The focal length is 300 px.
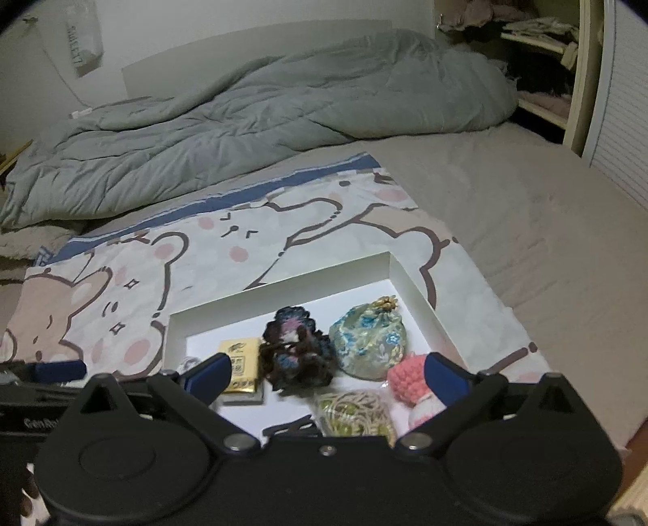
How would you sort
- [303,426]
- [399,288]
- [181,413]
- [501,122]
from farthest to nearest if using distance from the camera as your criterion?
[501,122]
[399,288]
[303,426]
[181,413]

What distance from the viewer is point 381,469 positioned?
0.158 ft

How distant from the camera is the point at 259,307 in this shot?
0.399 meters

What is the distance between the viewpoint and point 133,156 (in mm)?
670

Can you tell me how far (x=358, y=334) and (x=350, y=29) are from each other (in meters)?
1.284

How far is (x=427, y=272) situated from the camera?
16.45 inches

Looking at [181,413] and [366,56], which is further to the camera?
[366,56]

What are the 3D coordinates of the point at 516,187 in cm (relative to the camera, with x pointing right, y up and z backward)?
(43.3, 21.8, -58.4)

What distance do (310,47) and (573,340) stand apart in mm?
1208

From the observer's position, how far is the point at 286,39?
0.918 metres

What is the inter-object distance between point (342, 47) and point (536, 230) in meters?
0.909

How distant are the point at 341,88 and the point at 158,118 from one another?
2.064 feet

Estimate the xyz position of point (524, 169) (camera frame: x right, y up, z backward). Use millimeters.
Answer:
(512, 294, -636)

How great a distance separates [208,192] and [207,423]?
73.9 centimetres

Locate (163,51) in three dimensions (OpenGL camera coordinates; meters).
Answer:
(-0.665, 0.910, -0.792)

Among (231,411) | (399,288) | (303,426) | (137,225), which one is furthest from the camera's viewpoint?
(137,225)

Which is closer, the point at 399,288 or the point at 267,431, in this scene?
the point at 267,431

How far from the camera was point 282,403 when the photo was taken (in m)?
0.315

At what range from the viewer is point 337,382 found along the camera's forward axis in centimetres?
32.7

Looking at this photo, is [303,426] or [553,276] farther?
[553,276]

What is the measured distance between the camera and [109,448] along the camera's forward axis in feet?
0.140

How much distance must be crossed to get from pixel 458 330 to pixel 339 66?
971mm

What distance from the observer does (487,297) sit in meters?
0.368
